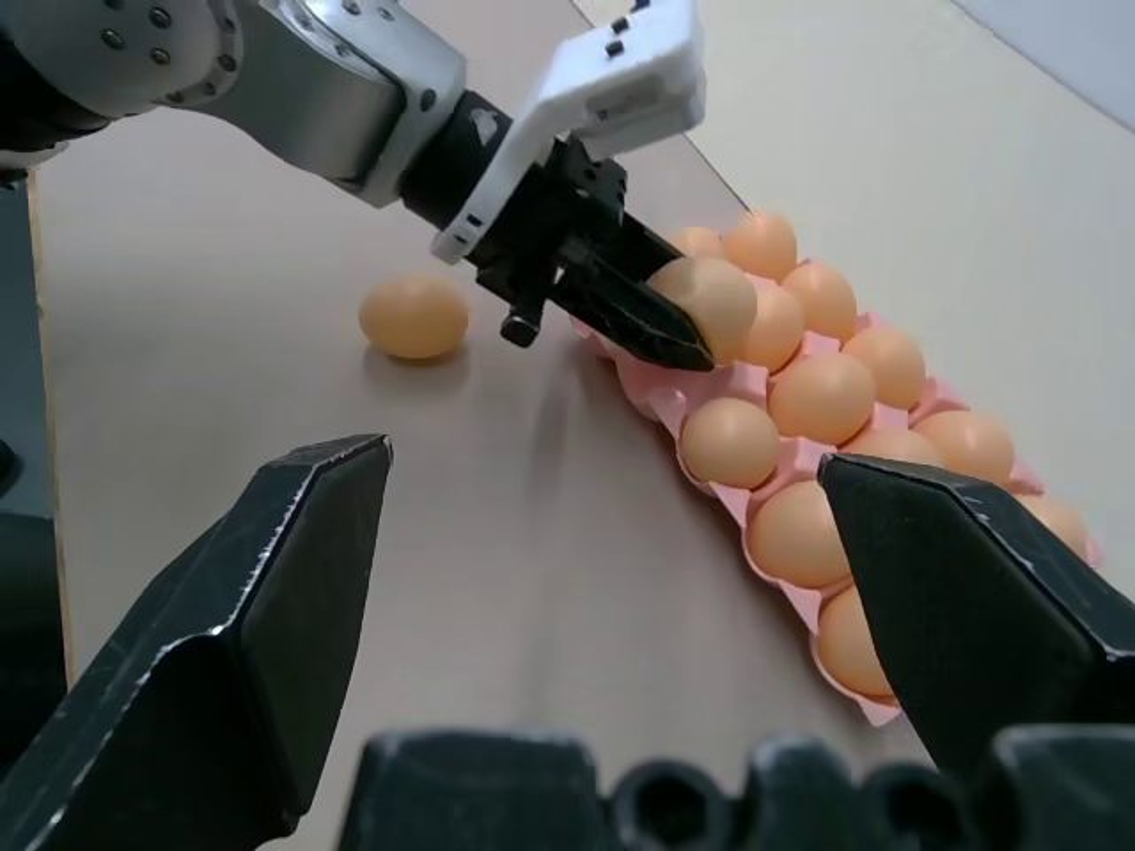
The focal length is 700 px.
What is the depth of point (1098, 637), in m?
0.06
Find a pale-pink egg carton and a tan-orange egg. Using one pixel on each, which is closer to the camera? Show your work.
Pale-pink egg carton: at (664, 394), depth ≈ 29.7 cm
Tan-orange egg: at (793, 541), depth ≈ 26.2 cm
Depths: 26.2 < 29.7
Closer to the camera: tan-orange egg
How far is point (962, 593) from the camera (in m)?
0.07
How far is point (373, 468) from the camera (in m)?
0.09
